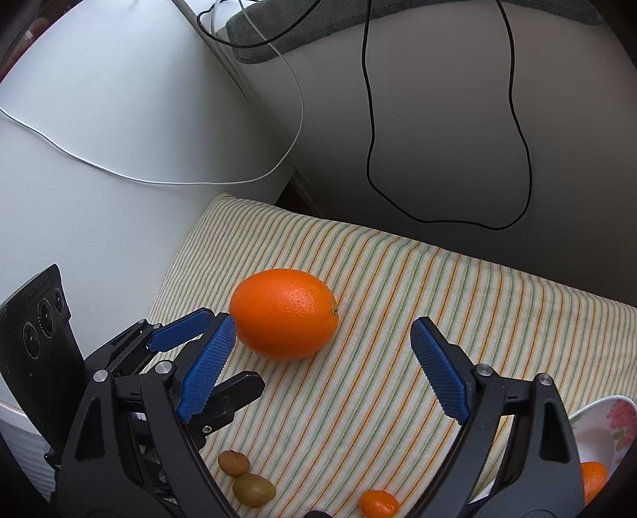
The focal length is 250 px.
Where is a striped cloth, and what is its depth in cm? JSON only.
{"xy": [350, 419], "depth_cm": 14.0}
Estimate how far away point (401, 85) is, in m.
0.204
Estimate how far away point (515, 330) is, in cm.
12.1
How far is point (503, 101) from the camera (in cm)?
15.5
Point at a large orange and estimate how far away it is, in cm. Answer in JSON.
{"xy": [284, 312], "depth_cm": 14.1}
